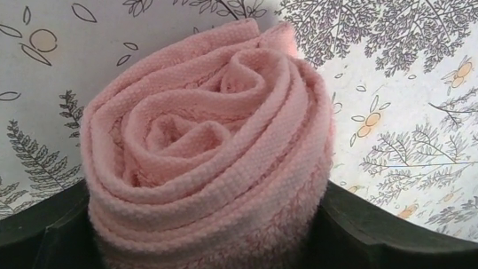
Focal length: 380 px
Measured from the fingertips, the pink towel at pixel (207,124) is 49 millimetres away.
